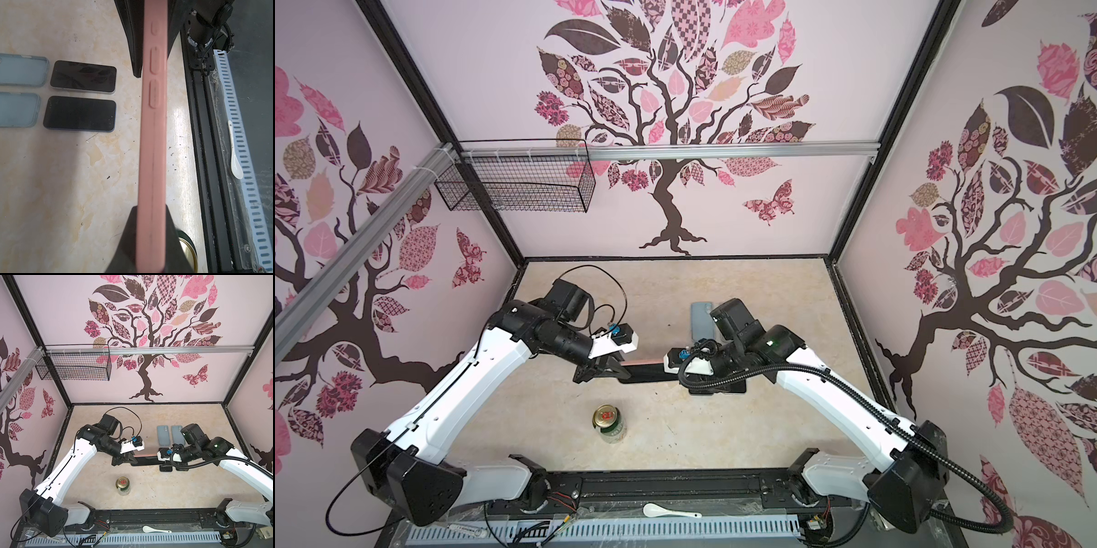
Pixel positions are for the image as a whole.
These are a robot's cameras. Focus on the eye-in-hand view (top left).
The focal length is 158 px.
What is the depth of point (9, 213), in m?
0.282
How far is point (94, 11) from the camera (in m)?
0.459
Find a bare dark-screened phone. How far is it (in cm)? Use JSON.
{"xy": [83, 75], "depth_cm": 37.9}
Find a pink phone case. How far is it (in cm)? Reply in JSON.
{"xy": [152, 137], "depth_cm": 6.3}
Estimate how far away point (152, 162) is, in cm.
6.1
